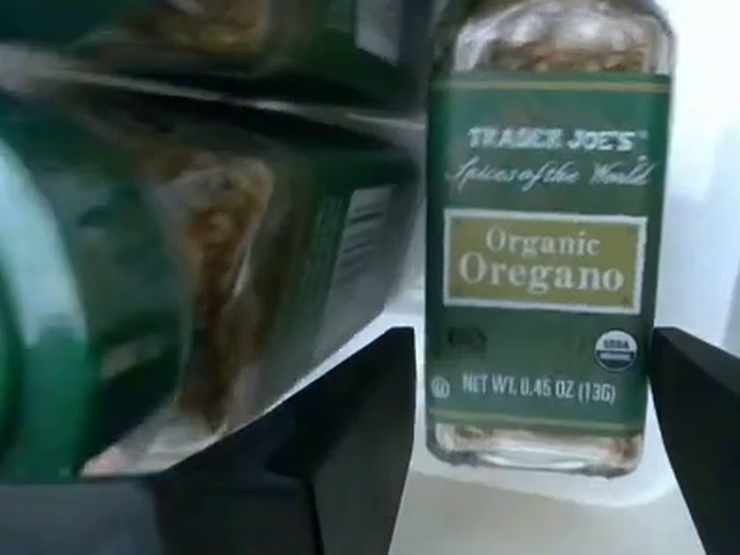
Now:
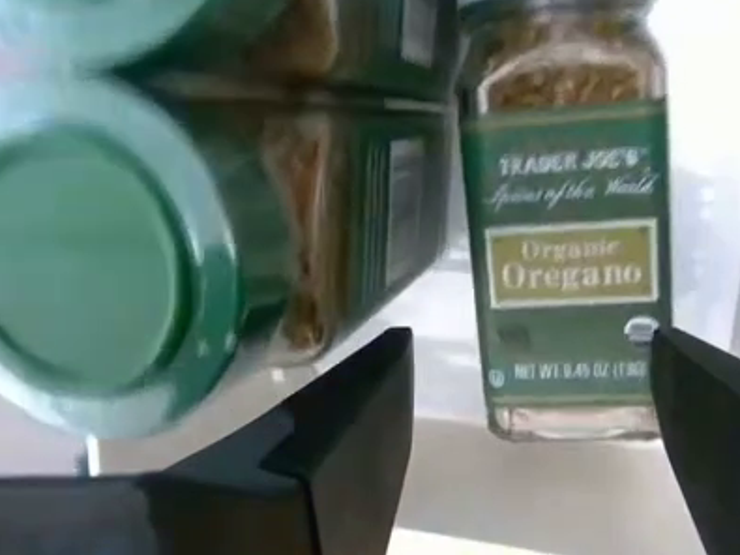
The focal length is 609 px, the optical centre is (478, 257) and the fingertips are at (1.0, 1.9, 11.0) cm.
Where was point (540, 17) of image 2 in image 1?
out of view
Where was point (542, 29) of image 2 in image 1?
out of view
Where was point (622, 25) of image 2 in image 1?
out of view
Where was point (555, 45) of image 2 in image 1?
[547, 0]
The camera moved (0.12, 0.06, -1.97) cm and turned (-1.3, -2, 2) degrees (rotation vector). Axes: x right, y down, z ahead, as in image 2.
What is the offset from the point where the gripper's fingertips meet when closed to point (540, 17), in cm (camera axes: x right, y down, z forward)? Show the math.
Same point in image 1: out of view, so can't triangulate
Depth by eye ~ 11.6 cm
Right of the camera = (x - centre x) * depth / focal length = (540 - 478) * 11.6 / 609 = 1.2 cm
Down from the camera = (y - centre y) * depth / focal length = (17 - 257) * 11.6 / 609 = -4.6 cm
From the fingertips = (right, down, depth) - fingertips = (1.2, -4.6, 11.6) - (1.0, 1.9, 11.0) = (0.2, -6.5, 0.6) cm
Is that point where the fingertips would close? no
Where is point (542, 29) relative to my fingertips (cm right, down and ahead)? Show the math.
Same point in image 1: out of view, so can't triangulate
Depth by eye ~ 11.6 cm
Right of the camera = (x - centre x) * depth / focal length = (542 - 478) * 11.6 / 609 = 1.2 cm
Down from the camera = (y - centre y) * depth / focal length = (29 - 257) * 11.6 / 609 = -4.3 cm
From the fingertips = (right, down, depth) - fingertips = (1.2, -4.3, 11.6) - (1.0, 1.9, 11.0) = (0.2, -6.2, 0.6) cm
Is that point where the fingertips would close? no
